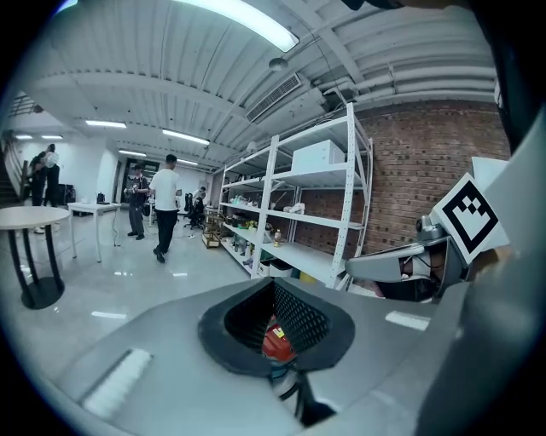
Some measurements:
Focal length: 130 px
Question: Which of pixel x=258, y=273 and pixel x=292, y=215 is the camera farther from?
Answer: pixel x=258, y=273

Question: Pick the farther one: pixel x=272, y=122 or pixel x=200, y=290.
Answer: pixel x=272, y=122

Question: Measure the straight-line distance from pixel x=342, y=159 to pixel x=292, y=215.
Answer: around 0.75 m

